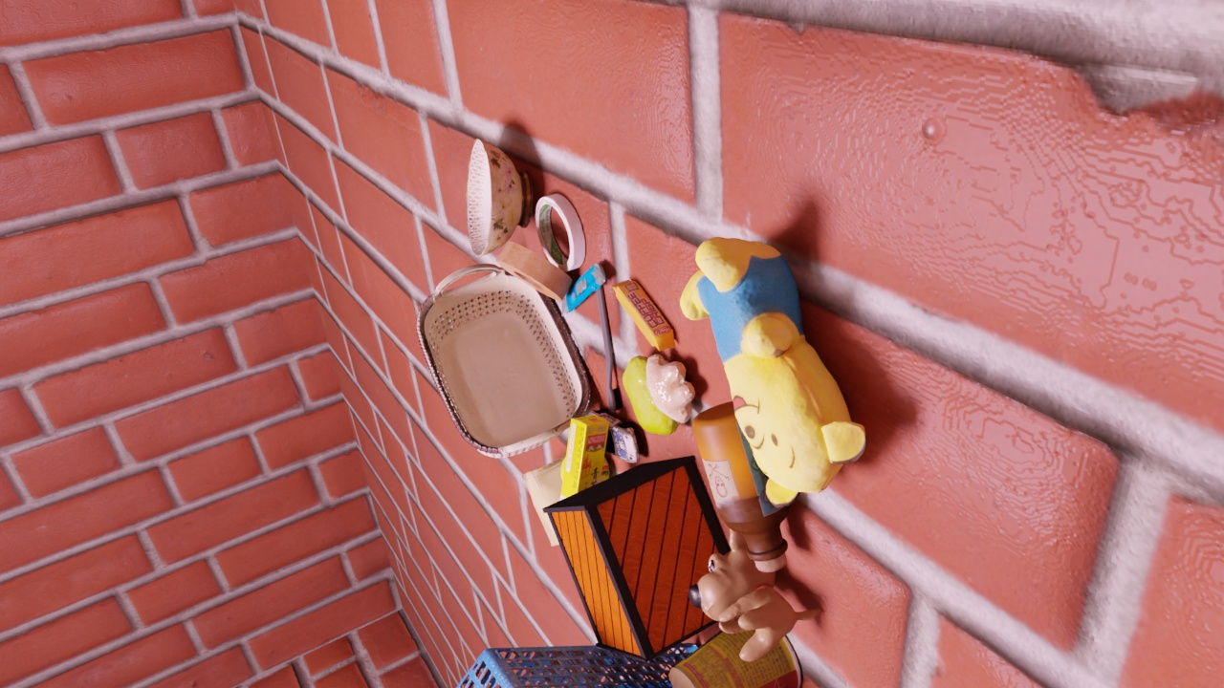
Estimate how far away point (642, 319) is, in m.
0.915
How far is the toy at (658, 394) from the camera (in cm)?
93.2
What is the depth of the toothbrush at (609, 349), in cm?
105.0
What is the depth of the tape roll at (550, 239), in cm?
105.0
